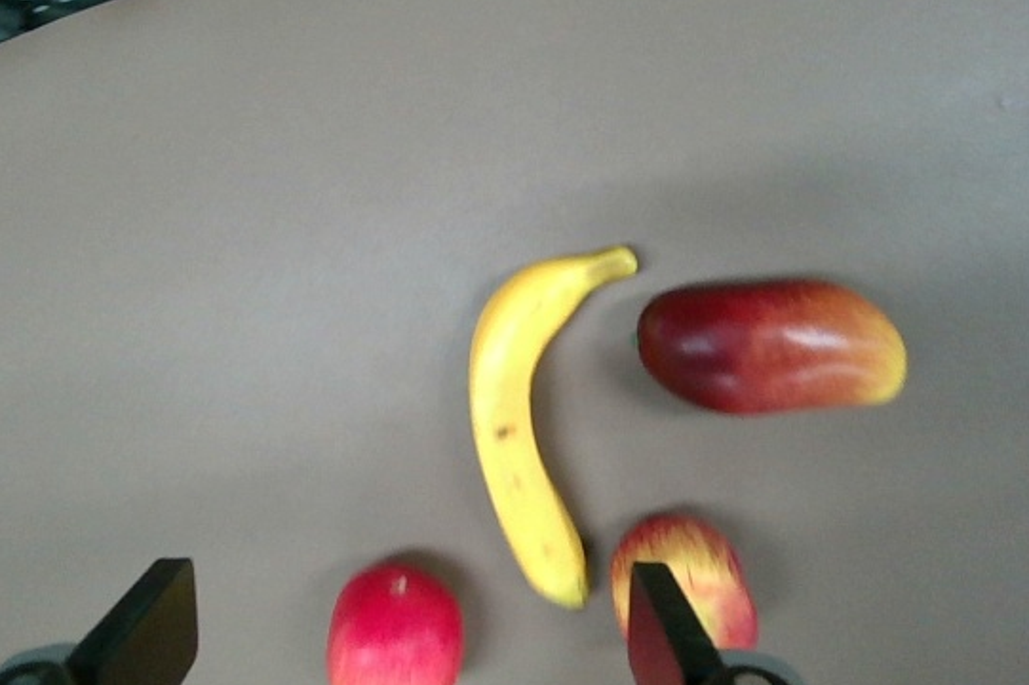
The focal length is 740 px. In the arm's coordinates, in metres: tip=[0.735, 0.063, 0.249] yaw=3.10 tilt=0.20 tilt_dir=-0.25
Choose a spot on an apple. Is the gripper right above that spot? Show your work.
Apple: pixel (396, 645)
Going straight down, the gripper lands at: (521, 424)
Gap right in the image: about -0.061 m
Gap up in the image: about -0.110 m
Image right, in the arm's axes = (cos(yaw), sin(yaw)) = (cos(3.10), sin(3.10)) = (-0.999, 0.042)
Image up, in the arm's axes = (-sin(yaw), cos(yaw)) = (-0.042, -0.999)
Move = gap right * image right + gap up * image up = -0.061 * (-0.999, 0.042) + (-0.110) * (-0.042, -0.999) = (0.066, 0.107) m
Goal = tip + move = (0.735, 0.063) + (0.066, 0.107) = (0.801, 0.170) m
Distance to move = sqrt(0.066^2 + 0.107^2) = 0.126 m
Lined up (within 0.02 m)? 0.126 >= 0.02, so no
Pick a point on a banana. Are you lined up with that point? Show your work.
Banana: pixel (539, 299)
Going straight down, the gripper lands at: (521, 424)
Gap right in the image: about 0.010 m
Gap up in the image: about 0.063 m
Image right, in the arm's axes = (cos(yaw), sin(yaw)) = (cos(3.10), sin(3.10)) = (-0.999, 0.042)
Image up, in the arm's axes = (-sin(yaw), cos(yaw)) = (-0.042, -0.999)
Move = gap right * image right + gap up * image up = 0.010 * (-0.999, 0.042) + 0.063 * (-0.042, -0.999) = (-0.013, -0.063) m
Goal = tip + move = (0.735, 0.063) + (-0.013, -0.063) = (0.722, 0.000) m
Distance to move = sqrt((-0.013)^2 + (-0.063)^2) = 0.064 m
Lined up (within 0.02 m)? 0.064 >= 0.02, so no
